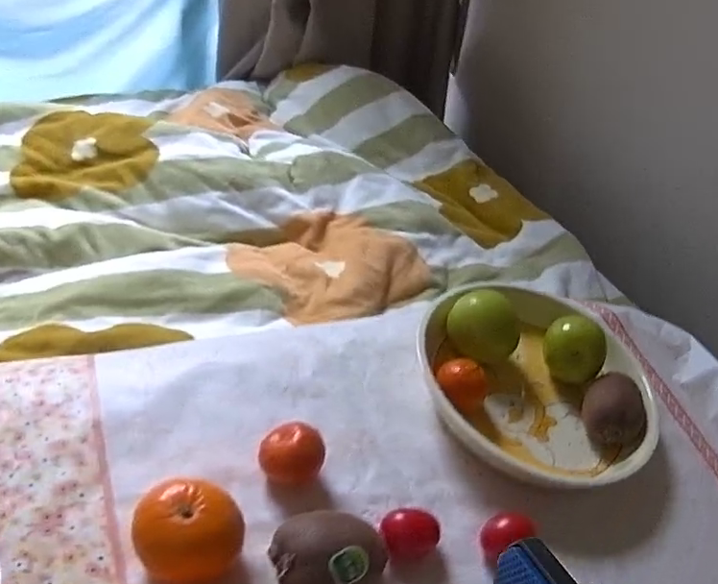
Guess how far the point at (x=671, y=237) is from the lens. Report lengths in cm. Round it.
100 cm.

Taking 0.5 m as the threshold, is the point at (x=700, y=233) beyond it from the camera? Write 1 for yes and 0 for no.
1

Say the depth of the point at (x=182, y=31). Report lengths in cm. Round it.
137 cm.

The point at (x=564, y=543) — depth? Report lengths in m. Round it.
0.34 m.

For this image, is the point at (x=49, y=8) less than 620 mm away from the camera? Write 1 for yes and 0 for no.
0

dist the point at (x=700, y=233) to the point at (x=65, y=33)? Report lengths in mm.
1444 mm.

